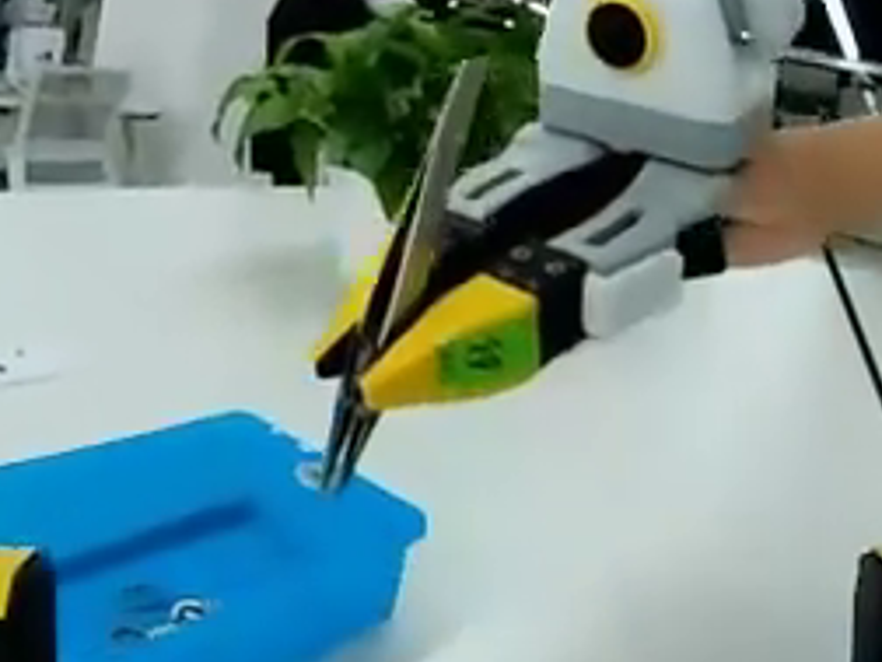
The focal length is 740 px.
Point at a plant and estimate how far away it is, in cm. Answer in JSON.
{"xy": [351, 103], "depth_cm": 73.0}
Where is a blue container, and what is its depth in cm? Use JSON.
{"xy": [211, 576], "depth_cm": 28.5}
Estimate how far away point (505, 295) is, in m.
0.19
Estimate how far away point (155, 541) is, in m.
0.30
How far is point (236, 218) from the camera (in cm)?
107.8
